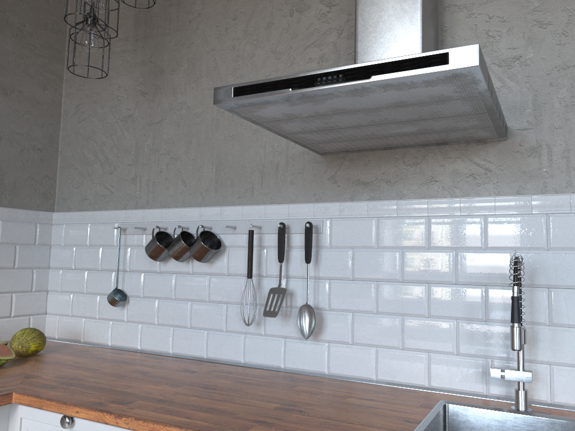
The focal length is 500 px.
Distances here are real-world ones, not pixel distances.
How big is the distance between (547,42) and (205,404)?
162 centimetres

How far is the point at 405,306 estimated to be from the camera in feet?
5.83

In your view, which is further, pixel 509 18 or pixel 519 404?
pixel 509 18

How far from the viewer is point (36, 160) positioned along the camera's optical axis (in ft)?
8.62

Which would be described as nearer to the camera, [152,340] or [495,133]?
[495,133]

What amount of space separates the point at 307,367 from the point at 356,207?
25.4 inches

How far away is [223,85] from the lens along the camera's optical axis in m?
2.29

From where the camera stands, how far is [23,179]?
8.40 ft

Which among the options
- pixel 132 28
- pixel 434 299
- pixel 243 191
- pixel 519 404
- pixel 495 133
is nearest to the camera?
pixel 519 404

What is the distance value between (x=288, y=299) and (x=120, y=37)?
1691 mm

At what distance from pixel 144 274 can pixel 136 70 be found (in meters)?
1.04

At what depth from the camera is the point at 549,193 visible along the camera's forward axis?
5.39ft

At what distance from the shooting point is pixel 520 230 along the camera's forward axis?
1631mm

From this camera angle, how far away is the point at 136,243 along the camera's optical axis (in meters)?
2.38

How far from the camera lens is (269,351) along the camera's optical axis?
2004 mm

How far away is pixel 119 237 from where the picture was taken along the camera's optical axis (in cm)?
236

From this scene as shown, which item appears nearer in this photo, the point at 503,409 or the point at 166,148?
the point at 503,409

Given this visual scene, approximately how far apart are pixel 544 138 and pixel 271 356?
1.29 m

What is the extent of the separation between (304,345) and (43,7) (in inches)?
89.9

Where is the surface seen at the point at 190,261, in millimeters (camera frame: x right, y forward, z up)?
(-532, 2225, -205)

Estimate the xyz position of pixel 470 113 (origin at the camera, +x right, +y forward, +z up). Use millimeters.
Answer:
(459, 1411, 291)

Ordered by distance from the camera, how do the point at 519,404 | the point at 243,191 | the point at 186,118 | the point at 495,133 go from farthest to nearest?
the point at 186,118 → the point at 243,191 → the point at 495,133 → the point at 519,404

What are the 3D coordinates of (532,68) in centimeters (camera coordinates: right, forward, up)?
(77, 170, 50)
